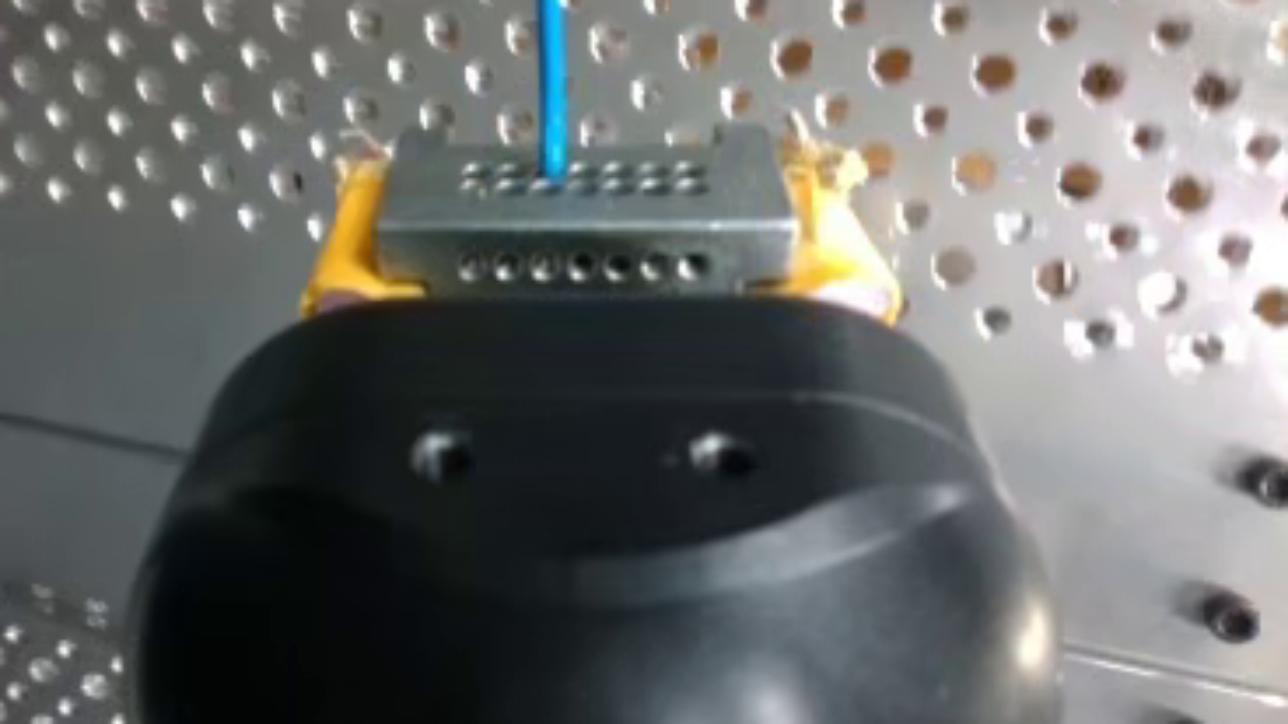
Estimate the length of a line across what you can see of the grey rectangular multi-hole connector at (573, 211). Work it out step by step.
True span ~ 4.7 cm
Edges: (382, 214), (792, 209)
Span in pixels = sqrt((792 - 382)**2 + (214 - 209)**2) = 410 px
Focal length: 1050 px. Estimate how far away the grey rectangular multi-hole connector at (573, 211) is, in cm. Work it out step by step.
Distance = focal length * true span / span in pixels = 1050 * 4.7 / 410 = 12.0 cm
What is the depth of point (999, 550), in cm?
7.8
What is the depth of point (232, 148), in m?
0.27
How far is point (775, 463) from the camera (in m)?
0.07
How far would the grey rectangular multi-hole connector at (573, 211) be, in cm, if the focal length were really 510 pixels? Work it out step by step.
Distance = focal length * true span / span in pixels = 510 * 4.7 / 410 = 5.8 cm
